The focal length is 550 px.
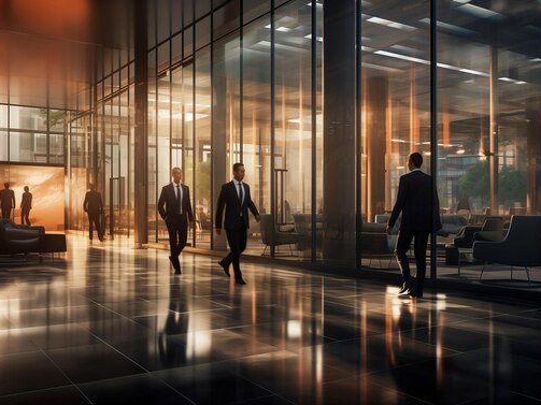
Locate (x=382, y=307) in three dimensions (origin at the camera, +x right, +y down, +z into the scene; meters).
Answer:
(1.32, 1.24, 6.53)

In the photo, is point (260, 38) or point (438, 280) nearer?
point (438, 280)

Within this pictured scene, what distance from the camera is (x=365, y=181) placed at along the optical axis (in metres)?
9.77

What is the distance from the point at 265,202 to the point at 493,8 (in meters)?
5.72

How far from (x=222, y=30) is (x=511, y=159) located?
7.89 m

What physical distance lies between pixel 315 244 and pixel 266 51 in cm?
451

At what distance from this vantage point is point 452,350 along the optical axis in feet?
14.9

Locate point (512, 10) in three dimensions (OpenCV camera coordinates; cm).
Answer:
(369, -294, 856)

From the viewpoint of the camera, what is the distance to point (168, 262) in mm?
11882

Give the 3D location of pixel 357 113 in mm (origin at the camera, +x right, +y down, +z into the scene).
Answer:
(1560, -1603, 9923)

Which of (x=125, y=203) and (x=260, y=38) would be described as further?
(x=125, y=203)

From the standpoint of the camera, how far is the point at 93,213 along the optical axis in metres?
17.8

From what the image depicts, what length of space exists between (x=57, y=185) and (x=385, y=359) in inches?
1042

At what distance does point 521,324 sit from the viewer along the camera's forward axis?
18.6 feet

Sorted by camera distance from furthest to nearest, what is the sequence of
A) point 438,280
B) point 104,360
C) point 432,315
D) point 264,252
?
point 264,252 → point 438,280 → point 432,315 → point 104,360

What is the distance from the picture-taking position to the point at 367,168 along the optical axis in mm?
9750

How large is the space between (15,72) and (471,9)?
642 inches

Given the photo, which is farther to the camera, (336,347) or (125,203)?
(125,203)

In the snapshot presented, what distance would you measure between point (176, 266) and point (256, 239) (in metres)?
3.04

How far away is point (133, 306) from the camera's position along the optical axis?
634cm

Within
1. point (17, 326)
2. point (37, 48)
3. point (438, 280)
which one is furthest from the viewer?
point (37, 48)

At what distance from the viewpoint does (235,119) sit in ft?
43.1

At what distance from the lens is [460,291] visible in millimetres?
8016
